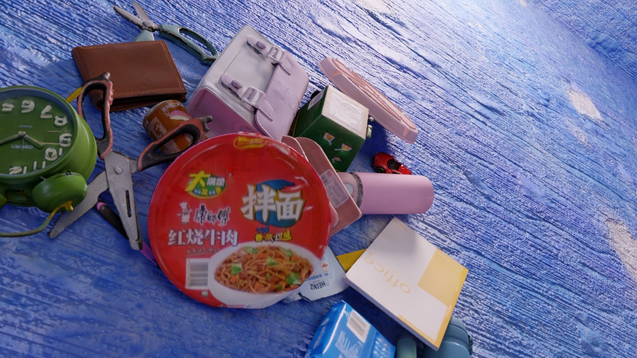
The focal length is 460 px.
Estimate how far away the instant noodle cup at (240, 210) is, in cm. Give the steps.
Edge pixels: (147, 220), (332, 220)
Real span across the view ≈ 20.6 cm
Apparent span = 332 − 147 = 185 px
Depth = focal length × real span / apparent span = 460 × 20.6 / 185 = 51.2 cm
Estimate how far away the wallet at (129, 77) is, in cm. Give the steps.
Edge pixels: (82, 80), (178, 70)
Real span across the view ≈ 12.7 cm
Apparent span = √((178 − 82)² + (80 − 70)²) = 97 px
Depth = focal length × real span / apparent span = 460 × 12.7 / 97 = 60.2 cm
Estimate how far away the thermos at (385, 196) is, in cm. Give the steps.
Edge pixels: (349, 193), (434, 193)
Real span across the view ≈ 13.3 cm
Apparent span = 434 − 349 = 85 px
Depth = focal length × real span / apparent span = 460 × 13.3 / 85 = 72.0 cm
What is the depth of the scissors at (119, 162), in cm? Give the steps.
Edge pixels: (113, 88), (49, 235)
Real span across the view ≈ 17.8 cm
Apparent span = √((113 − 49)² + (235 − 88)²) = 160 px
Depth = focal length × real span / apparent span = 460 × 17.8 / 160 = 51.2 cm
